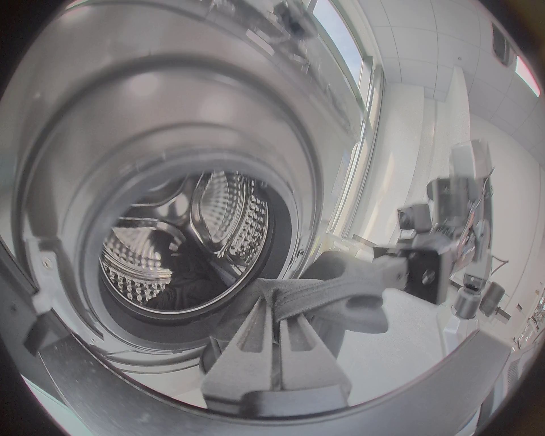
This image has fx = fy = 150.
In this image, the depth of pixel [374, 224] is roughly 197.7cm.
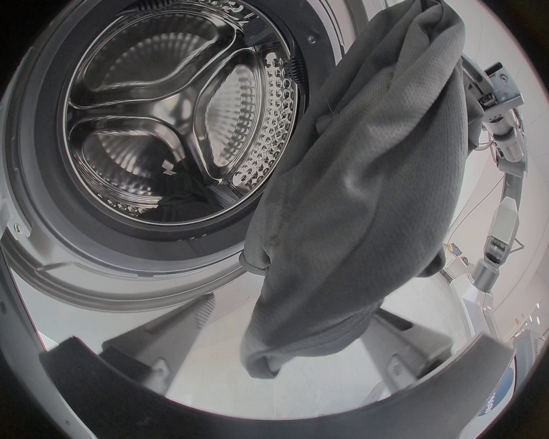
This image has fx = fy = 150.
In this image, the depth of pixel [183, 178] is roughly 33.5cm.
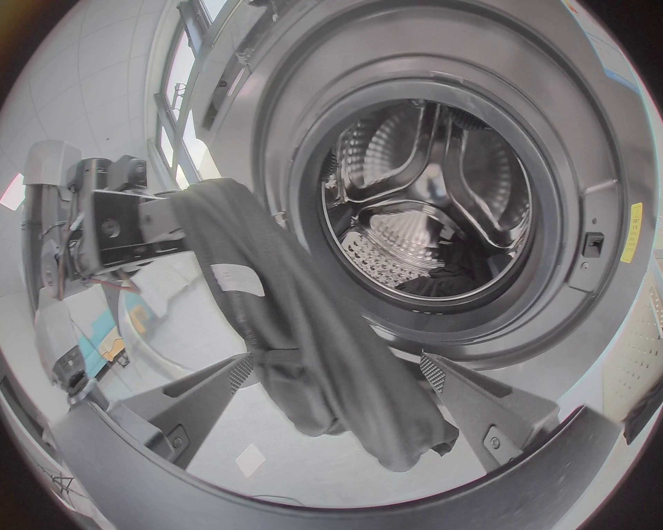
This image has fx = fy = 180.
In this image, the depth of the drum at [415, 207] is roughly 41.5cm.
